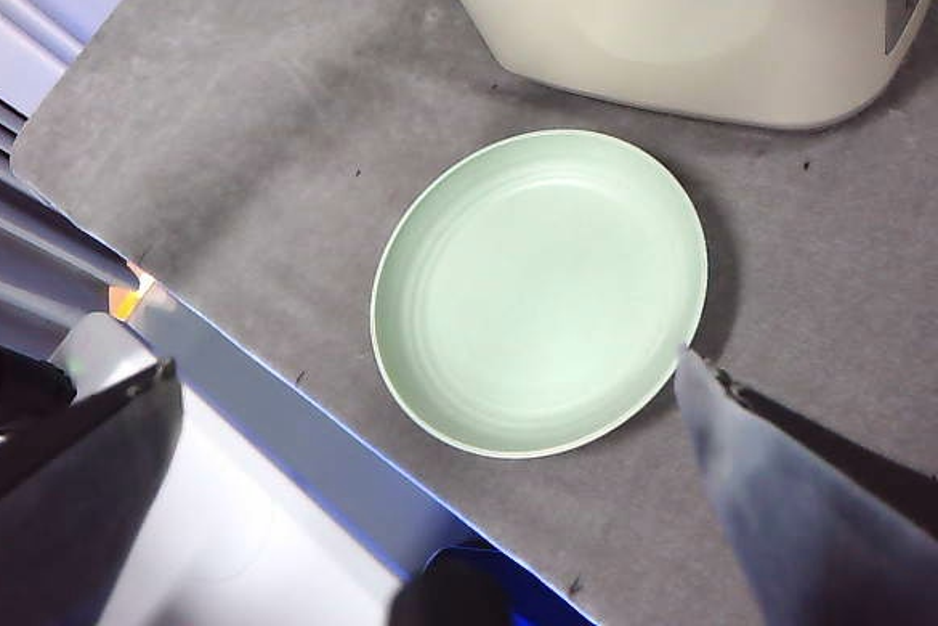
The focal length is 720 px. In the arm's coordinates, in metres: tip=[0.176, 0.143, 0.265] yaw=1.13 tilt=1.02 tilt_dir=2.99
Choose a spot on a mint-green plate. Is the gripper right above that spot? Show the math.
Mint-green plate: at (542, 291)
Spot straight below the gripper: (665, 582)
Offset right in the picture: about -0.042 m
Offset up in the picture: about 0.153 m
Picture right, in the arm's axes = (cos(yaw), sin(yaw)) = (cos(1.13), sin(1.13)) = (0.427, 0.904)
Picture up, in the arm's axes = (-sin(yaw), cos(yaw)) = (-0.904, 0.427)
Move = offset right * picture right + offset up * picture up = -0.042 * (0.427, 0.904) + 0.153 * (-0.904, 0.427) = (-0.156, 0.027) m
Goal = tip + move = (0.176, 0.143) + (-0.156, 0.027) = (0.020, 0.170) m
Distance to move = sqrt((-0.156)^2 + 0.027^2) = 0.158 m
Lined up (within 0.02 m)? 0.158 >= 0.02, so no
